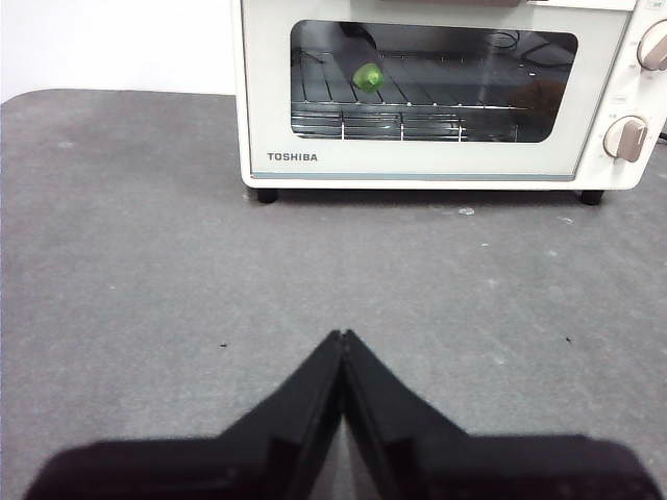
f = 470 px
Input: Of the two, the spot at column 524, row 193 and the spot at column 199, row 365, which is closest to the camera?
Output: The spot at column 199, row 365.
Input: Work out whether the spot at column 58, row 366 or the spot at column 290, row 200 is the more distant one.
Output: The spot at column 290, row 200.
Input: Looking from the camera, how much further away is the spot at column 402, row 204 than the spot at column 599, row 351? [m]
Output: ~0.148 m.
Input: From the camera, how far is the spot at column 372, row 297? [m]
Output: ~0.331 m.
